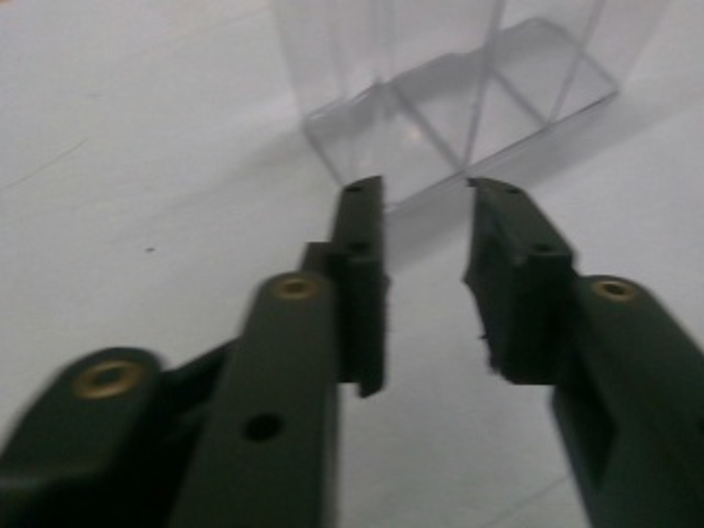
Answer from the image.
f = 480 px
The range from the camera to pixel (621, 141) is 18.0 centimeters.
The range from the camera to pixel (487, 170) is 18.0 centimeters.
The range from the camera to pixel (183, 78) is 21.5 centimeters.
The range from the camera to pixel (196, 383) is 7.4 centimeters.
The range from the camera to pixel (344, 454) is 13.9 centimeters.
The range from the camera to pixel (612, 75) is 19.7 centimeters.
